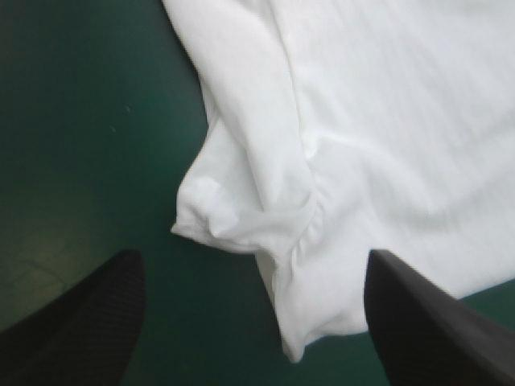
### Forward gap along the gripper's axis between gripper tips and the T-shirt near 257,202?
about 104 mm

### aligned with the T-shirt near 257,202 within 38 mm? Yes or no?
yes

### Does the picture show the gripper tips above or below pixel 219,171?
below

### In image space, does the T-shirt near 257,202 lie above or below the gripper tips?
above

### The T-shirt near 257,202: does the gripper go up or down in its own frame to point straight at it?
down

